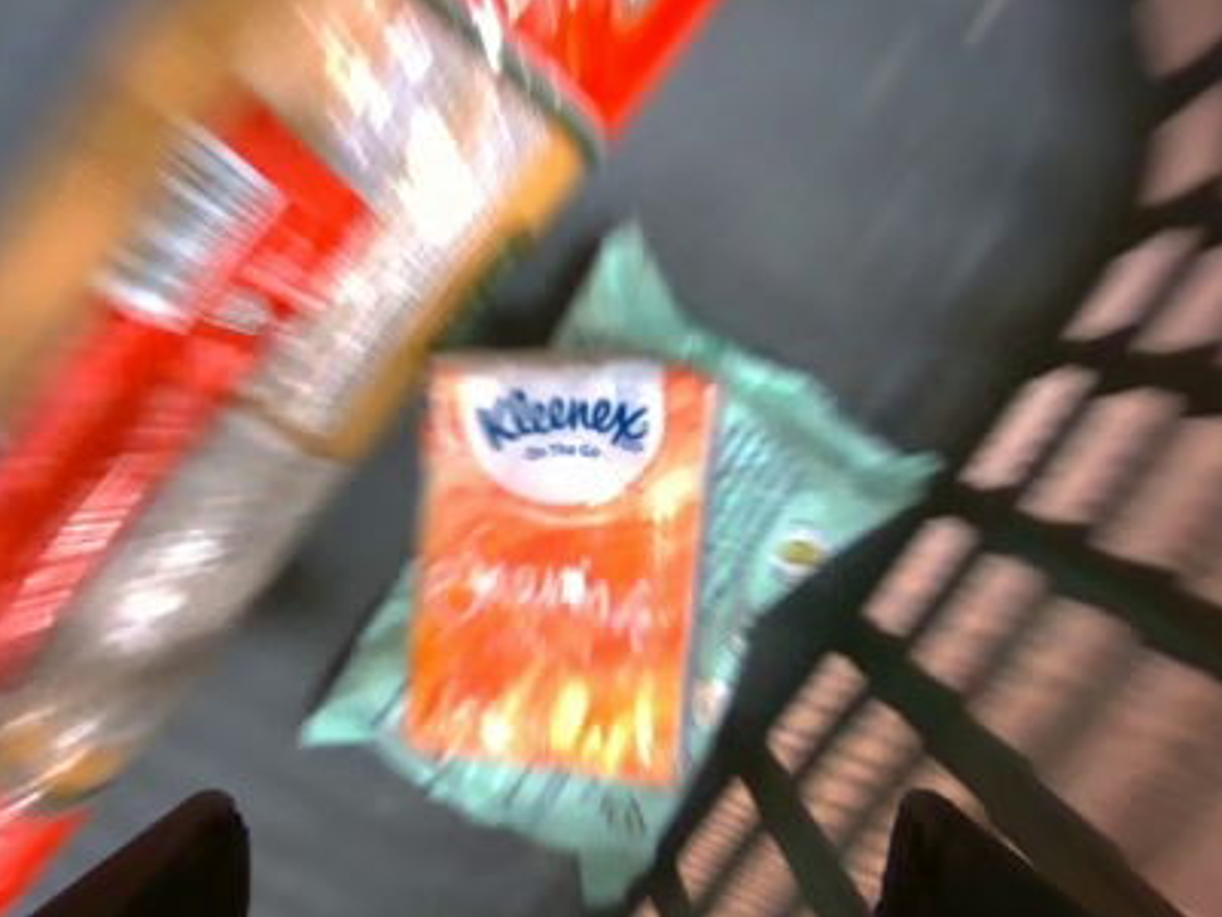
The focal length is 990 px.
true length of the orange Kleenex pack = 8 cm
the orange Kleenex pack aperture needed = 5 cm
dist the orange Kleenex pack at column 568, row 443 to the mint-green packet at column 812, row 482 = 6 cm
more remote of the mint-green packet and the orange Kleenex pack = the mint-green packet
